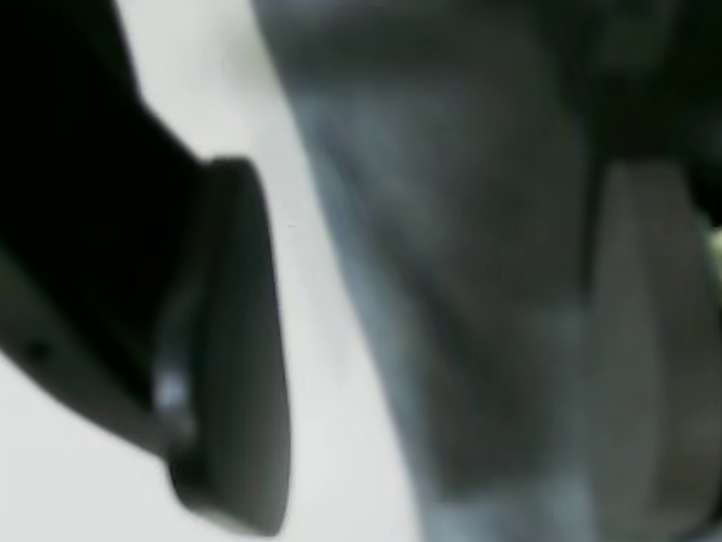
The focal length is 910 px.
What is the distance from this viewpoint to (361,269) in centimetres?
15.3

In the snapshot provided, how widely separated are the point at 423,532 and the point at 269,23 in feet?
0.282

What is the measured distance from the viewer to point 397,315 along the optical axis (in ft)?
0.499

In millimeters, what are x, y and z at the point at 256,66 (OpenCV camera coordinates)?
(-17, -32, 158)

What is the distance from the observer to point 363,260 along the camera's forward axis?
0.153 meters

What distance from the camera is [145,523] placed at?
0.142m

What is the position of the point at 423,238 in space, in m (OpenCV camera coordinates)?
(0.010, -0.005, 0.155)

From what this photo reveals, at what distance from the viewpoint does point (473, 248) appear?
0.155 meters

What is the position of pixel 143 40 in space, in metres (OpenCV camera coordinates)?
(-0.034, -0.035, 0.157)

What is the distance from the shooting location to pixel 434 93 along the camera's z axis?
0.521 feet

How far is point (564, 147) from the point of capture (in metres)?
0.159

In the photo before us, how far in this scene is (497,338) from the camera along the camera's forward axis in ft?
0.504

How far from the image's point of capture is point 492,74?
160 mm
